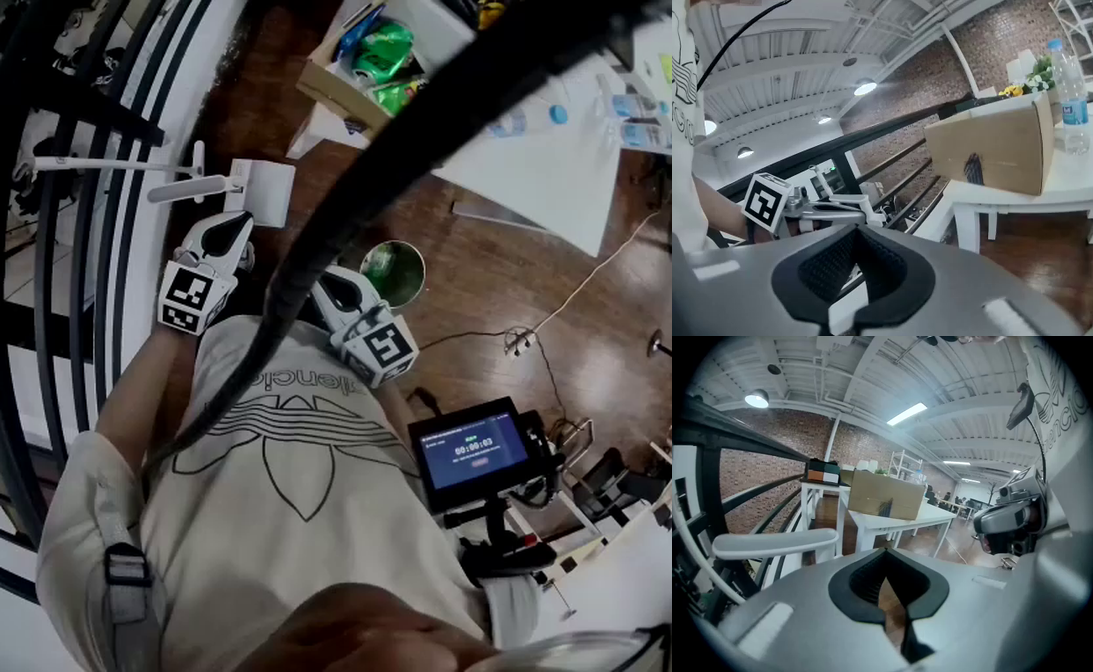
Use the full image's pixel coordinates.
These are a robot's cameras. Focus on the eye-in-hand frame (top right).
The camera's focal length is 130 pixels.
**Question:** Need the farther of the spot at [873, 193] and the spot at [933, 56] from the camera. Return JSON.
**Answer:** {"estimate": "spot at [873, 193]"}

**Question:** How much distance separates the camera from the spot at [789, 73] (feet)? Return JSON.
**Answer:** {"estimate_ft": 6}

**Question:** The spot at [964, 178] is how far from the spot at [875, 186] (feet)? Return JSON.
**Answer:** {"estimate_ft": 14}

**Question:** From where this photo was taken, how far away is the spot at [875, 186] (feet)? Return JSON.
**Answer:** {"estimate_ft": 15}

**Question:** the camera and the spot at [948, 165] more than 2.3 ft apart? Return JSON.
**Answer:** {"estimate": false}

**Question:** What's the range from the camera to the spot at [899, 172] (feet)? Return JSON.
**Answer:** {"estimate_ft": 13}

